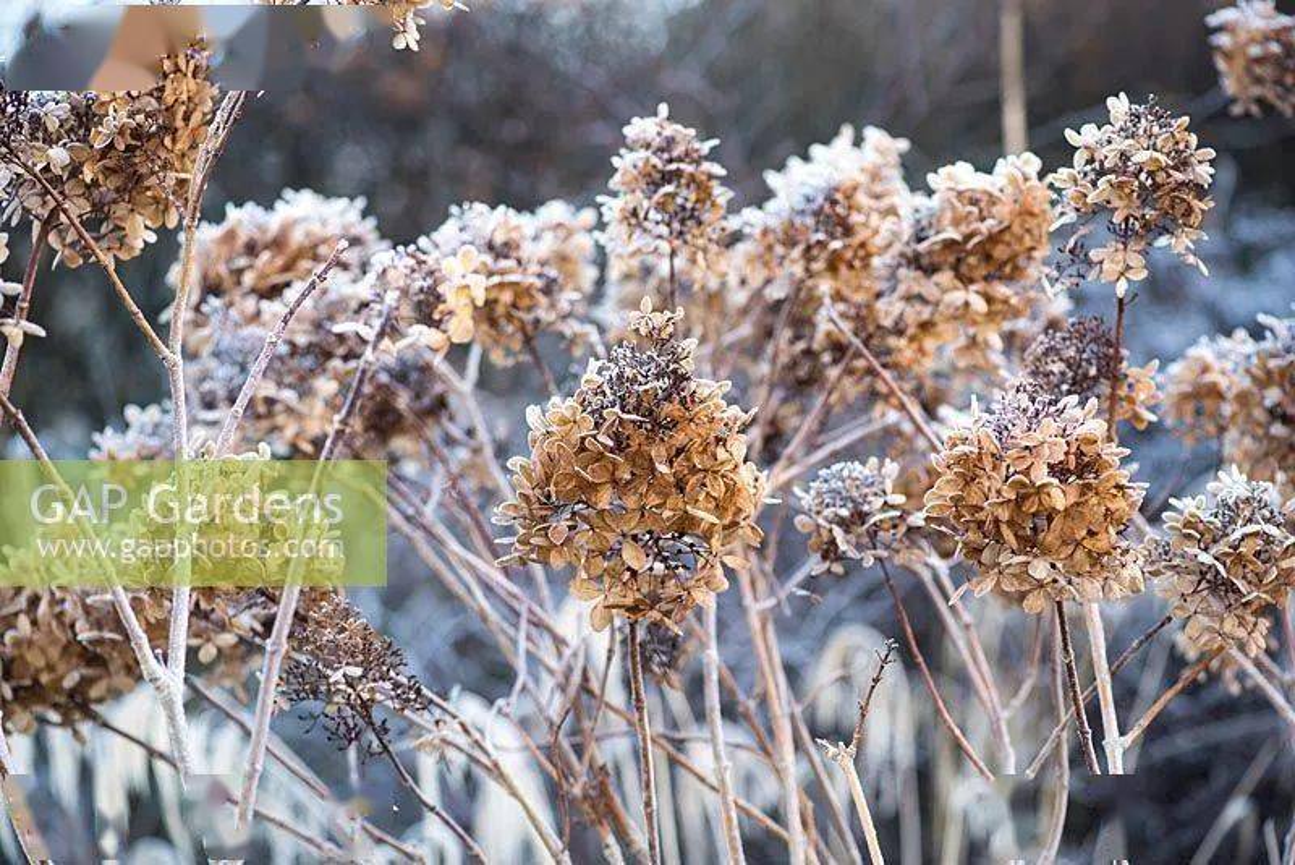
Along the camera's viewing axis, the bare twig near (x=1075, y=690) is 94.0 cm out.
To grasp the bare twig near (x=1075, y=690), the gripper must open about 0.4 cm.
